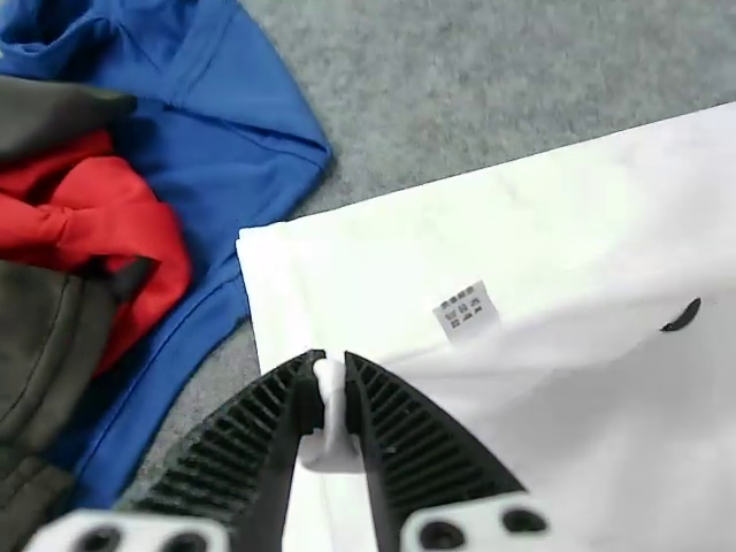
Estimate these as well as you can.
Input: For this photo, is point (408, 441) or point (87, 521) closer to the camera? Answer in JSON.
Output: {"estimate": "point (87, 521)"}
Input: From this vantage point, how far off is point (217, 513)? Use inches. Answer in JSON.
Output: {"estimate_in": 3.1}
Input: Which has more distance from the camera: point (453, 464) or point (262, 137)? Answer in JSON.
Output: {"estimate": "point (262, 137)"}
